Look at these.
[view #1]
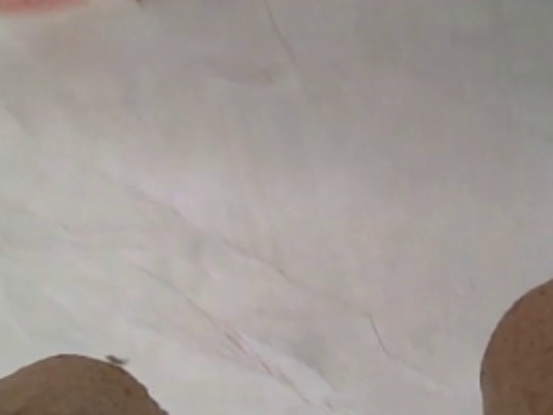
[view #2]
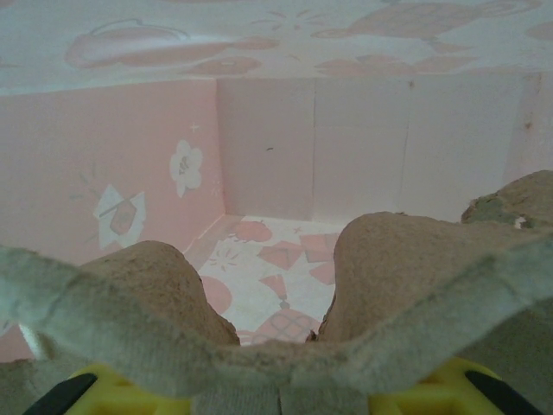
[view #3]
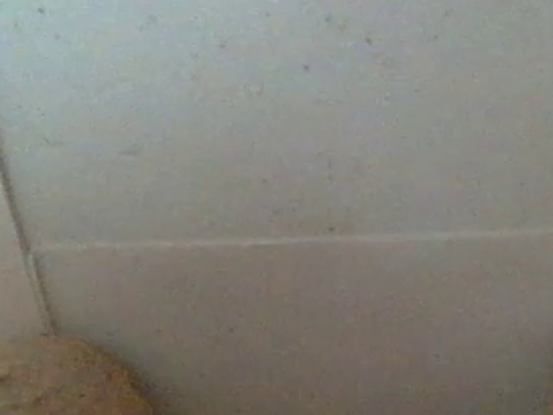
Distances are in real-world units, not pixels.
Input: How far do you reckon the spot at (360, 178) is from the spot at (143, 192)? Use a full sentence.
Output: Taking depth into account, the spot at (360, 178) and the spot at (143, 192) are 2.4cm apart.
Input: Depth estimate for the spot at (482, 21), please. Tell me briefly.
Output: The spot at (482, 21) lies at roughly 7.5cm from the camera.
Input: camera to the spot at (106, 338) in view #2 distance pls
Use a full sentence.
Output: The spot at (106, 338) in view #2 is at a depth of 7.0cm.
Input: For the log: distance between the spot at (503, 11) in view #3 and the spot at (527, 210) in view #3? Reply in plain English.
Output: Straight-line distance, the spot at (503, 11) in view #3 to the spot at (527, 210) in view #3: 2.0cm.
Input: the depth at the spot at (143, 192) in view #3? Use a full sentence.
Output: Judging by eye, the spot at (143, 192) in view #3 is 9.0cm from the camera.
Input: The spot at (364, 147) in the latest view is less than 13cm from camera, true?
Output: Yes
